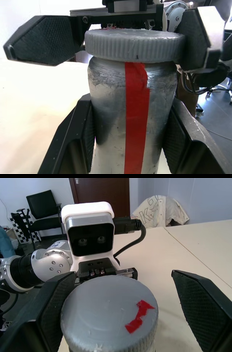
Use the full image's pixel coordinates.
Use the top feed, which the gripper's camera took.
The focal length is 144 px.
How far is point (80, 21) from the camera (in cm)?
9.8
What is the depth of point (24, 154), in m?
0.217
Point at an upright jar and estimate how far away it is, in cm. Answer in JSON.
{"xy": [132, 123], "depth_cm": 6.4}
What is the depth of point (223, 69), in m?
0.255
